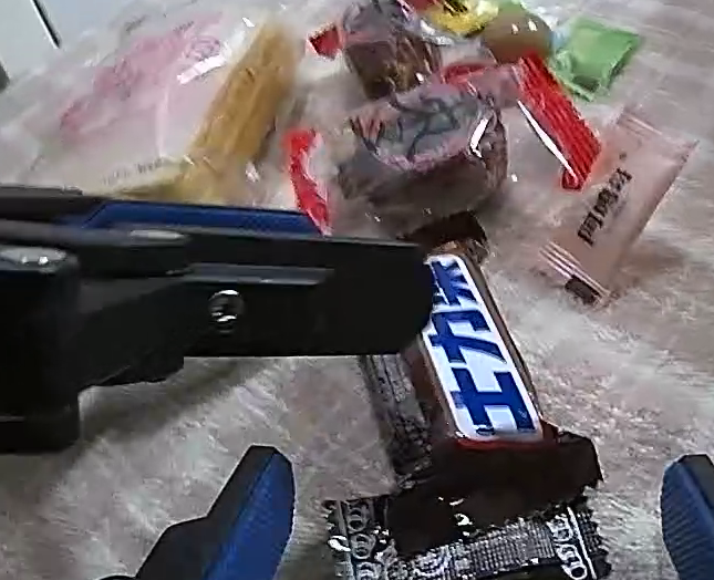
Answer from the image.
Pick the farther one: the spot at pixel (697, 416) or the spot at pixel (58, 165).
the spot at pixel (58, 165)
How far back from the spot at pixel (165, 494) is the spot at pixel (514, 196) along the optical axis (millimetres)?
34 millimeters
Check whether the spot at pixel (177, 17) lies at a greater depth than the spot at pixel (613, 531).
yes
